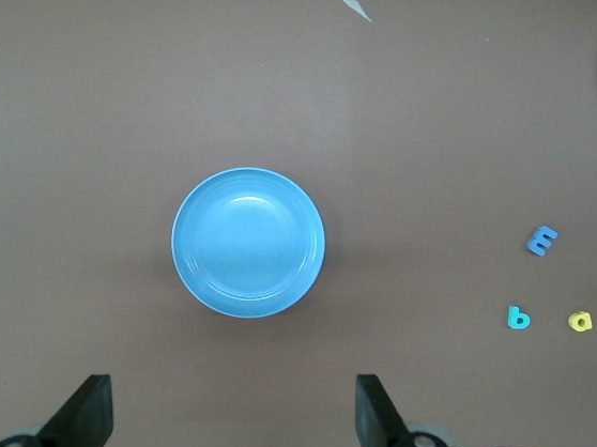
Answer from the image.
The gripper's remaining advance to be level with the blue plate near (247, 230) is 39 centimeters.
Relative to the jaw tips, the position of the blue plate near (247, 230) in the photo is higher.
